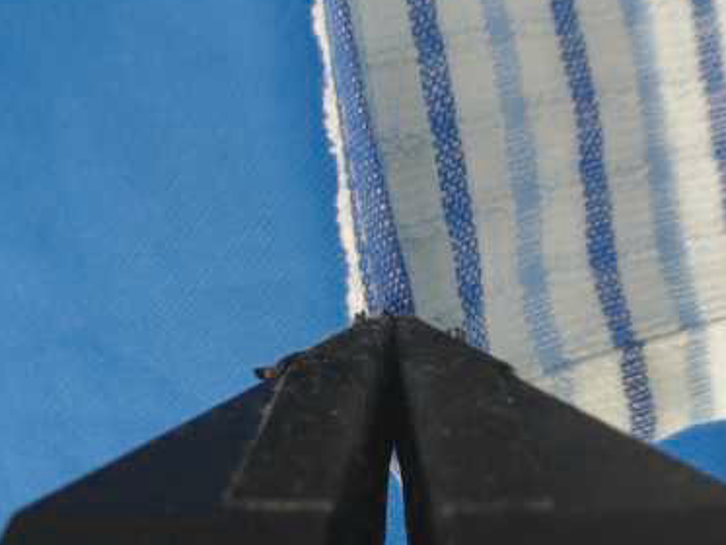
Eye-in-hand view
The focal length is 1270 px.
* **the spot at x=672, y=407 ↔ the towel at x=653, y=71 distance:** 60 mm
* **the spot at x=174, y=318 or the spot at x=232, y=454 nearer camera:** the spot at x=232, y=454
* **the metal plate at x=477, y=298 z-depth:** not in the image
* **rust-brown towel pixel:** not in view
